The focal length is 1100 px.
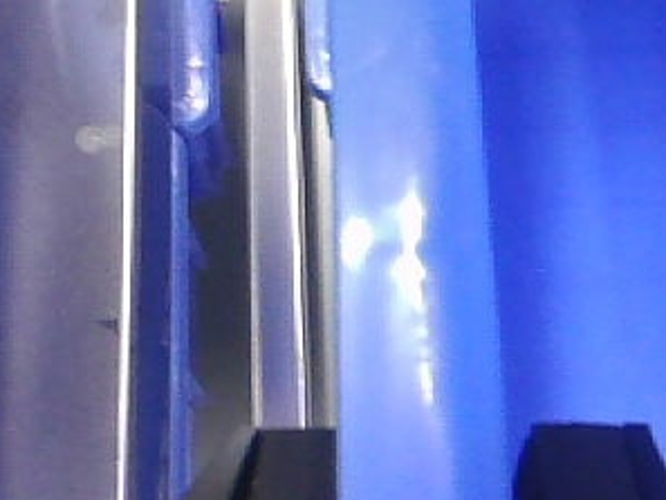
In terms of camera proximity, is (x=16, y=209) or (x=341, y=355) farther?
(x=16, y=209)

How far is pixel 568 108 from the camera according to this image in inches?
10.91

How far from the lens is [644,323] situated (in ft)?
0.837

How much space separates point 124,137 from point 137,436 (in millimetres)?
69

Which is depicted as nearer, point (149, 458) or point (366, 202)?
point (366, 202)

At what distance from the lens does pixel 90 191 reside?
0.844 feet

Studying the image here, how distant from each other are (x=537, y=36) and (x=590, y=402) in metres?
0.095

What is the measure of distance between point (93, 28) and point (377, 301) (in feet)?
0.636

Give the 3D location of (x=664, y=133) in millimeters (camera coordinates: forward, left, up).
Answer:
(268, -82, 29)

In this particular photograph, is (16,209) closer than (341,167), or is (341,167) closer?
(341,167)

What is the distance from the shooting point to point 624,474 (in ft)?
0.320

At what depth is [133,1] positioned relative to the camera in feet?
0.894

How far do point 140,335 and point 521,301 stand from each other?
90 mm

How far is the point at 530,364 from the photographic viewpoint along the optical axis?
26.5 cm

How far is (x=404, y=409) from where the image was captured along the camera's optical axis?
0.089 metres

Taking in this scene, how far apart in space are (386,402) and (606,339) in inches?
6.97

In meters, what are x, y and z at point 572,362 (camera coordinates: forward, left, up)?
(0.258, -0.056, -0.026)

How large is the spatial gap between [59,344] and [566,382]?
0.371 feet

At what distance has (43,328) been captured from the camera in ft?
0.810

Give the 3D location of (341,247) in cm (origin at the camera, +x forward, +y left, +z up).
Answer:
(9.8, -0.1, 0.0)

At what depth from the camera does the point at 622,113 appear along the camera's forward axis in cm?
27.2
